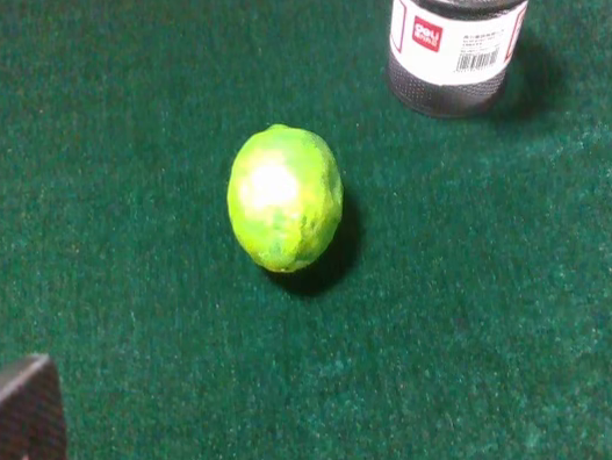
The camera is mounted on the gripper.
(1) how far away is the fruit at pixel (285, 198) from the camera in this shot
Tell me briefly.
Solution: It's about 0.360 m away.
(2) What's the camera depth reading for the surface at (302, 175)? Tell me briefly.
Solution: Looks like 0.363 m.
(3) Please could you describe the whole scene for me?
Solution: A bright green, lime-like fruit rests on a dark green, fabric-like surface near the middle of the view. At the upper right, a dark cylindrical object with a white label, a red logo and a barcode is partly cut off by the edge of the photo. Part of a dark object, possibly a gripper finger, shows in the lower-left corner.
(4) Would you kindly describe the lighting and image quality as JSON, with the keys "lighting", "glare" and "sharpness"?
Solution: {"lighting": "bright light from above, with dark shadows beside the objects", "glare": "a strong overexposed highlight", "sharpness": "slightly soft and grainy"}
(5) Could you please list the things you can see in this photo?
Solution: There is a green fruit that looks like a lime, a dark cylindrical object with a white label, and part of a dark object at the lower-left edge, all over a green surface.
